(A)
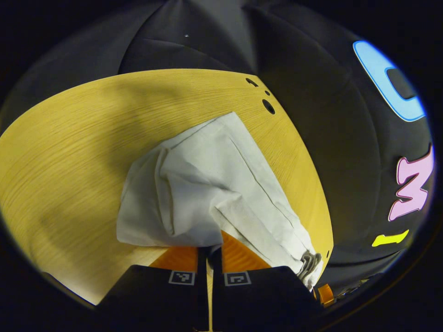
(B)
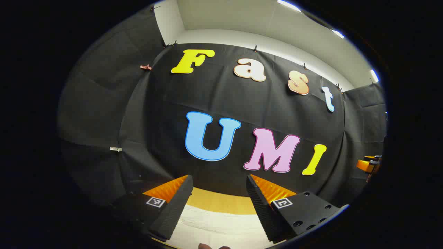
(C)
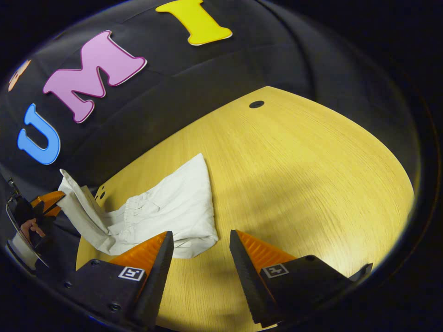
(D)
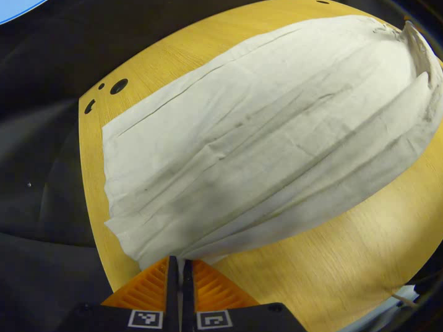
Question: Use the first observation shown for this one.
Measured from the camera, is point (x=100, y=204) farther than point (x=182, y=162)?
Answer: nope

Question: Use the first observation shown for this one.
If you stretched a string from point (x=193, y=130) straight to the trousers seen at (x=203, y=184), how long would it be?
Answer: Close to 0.080 m.

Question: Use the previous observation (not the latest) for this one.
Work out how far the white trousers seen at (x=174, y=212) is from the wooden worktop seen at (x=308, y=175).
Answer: 0.262 m or so.

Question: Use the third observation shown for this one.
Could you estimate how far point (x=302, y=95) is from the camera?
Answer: That's 0.516 m.

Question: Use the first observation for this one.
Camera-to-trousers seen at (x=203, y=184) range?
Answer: Roughly 0.155 m from the viewpoint.

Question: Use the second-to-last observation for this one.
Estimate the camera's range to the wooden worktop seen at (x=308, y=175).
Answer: Somewhere near 0.223 m.

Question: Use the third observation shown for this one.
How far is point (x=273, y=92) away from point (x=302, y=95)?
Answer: 0.158 m

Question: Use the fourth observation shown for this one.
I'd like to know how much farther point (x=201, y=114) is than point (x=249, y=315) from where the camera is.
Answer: 0.205 m behind.

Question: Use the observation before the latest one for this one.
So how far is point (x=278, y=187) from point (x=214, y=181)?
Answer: Best guess: 0.135 m.

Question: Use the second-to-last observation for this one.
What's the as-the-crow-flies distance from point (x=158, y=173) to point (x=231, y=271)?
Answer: It's about 0.384 m.

